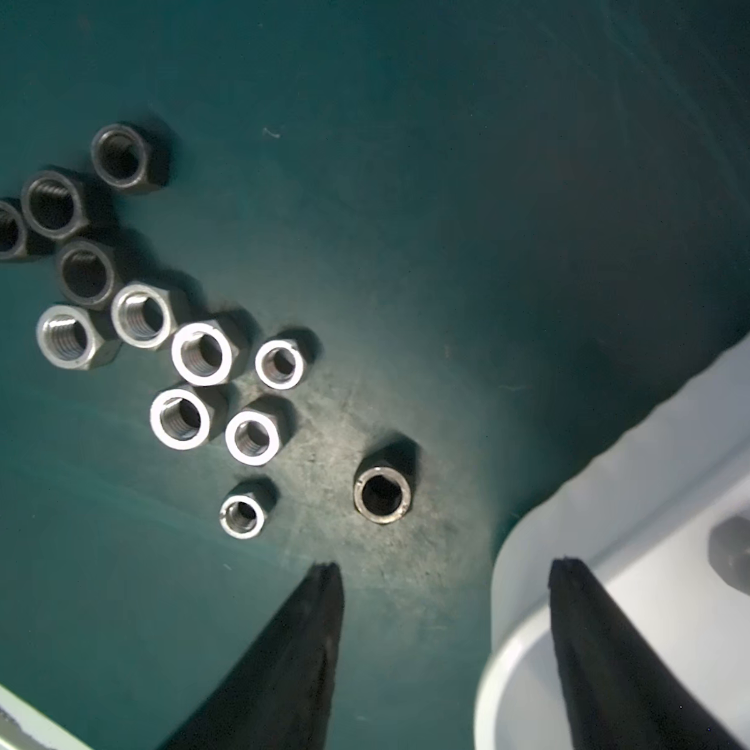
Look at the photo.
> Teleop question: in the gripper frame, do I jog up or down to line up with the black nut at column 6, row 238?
It's up in the gripper's frame.
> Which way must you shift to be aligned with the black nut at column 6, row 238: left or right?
It's left for the black nut at column 6, row 238.
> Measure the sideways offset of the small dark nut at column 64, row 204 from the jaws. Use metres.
Roughly 0.147 m left.
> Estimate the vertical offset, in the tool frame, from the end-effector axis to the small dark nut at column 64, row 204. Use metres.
You'd move 0.068 m up.
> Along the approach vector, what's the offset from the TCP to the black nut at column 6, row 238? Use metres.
Around 0.098 m forward.
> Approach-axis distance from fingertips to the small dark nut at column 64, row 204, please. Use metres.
Around 0.105 m to go.
